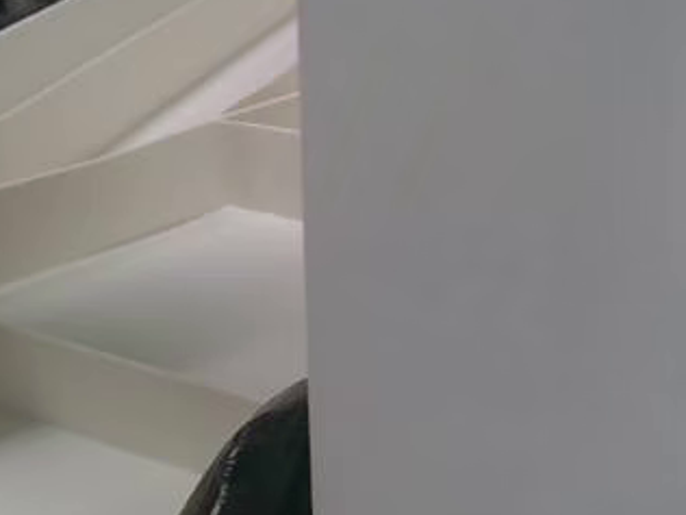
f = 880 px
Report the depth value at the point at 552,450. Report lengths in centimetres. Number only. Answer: 5.3
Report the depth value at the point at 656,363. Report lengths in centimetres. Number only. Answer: 5.1
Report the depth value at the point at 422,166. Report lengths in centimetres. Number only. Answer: 5.5
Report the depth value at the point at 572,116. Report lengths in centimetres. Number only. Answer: 5.2
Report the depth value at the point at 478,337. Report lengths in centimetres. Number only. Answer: 5.4
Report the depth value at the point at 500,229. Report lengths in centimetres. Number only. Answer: 5.3
